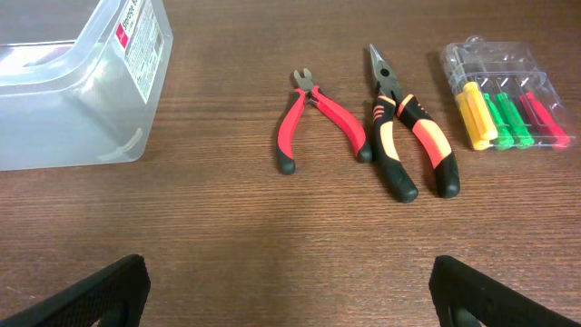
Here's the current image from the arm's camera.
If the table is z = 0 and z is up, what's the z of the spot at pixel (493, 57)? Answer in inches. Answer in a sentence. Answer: The spot at pixel (493, 57) is 0.9 in above the table.
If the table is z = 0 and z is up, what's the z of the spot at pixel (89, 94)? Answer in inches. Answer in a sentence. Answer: Relative to the table, the height of the spot at pixel (89, 94) is 3.1 in.
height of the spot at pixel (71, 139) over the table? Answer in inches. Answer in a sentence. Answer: The spot at pixel (71, 139) is 1.6 in above the table.
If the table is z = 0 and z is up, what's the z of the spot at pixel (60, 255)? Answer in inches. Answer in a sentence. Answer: The spot at pixel (60, 255) is 0.0 in above the table.
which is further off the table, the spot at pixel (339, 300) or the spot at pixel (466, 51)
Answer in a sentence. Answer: The one that's higher is the spot at pixel (466, 51).
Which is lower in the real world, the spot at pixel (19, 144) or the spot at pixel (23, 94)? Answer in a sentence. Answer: The one that's lower is the spot at pixel (19, 144).
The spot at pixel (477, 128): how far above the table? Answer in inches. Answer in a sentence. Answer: The spot at pixel (477, 128) is 0.6 in above the table.
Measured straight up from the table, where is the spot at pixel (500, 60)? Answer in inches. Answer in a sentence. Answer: Relative to the table, the height of the spot at pixel (500, 60) is 1.0 in.
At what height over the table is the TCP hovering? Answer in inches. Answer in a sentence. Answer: The fingertips are 3.8 in off the table.
